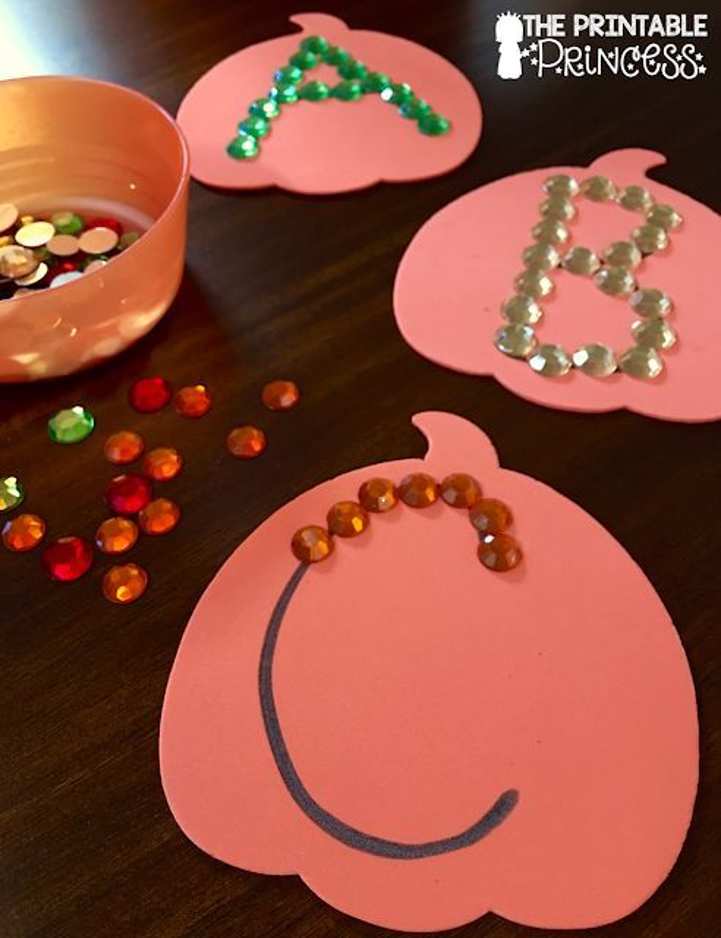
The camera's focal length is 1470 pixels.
> Is the width of the pink foam pumpkin cutout at [437, 713] above 6 centimetres? True or false?
True
> How wide do my fingers need to spread to hold the black marker line at [312, 803]?
6.5 centimetres
> Find the distance between the pink foam pumpkin cutout at [437, 713] and the camera.
39.7 centimetres
